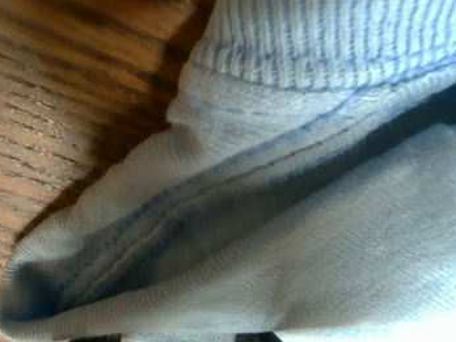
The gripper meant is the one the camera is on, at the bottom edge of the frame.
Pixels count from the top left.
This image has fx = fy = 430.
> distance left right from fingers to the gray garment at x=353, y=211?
2.9 cm to the right.
